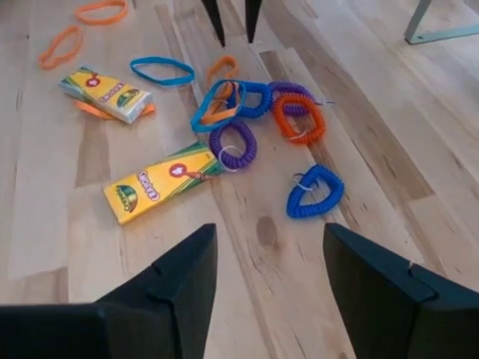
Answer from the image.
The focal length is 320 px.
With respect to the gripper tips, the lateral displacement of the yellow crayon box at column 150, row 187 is nine centimetres left.
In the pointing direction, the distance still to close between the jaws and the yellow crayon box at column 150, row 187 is fifteen centimetres.
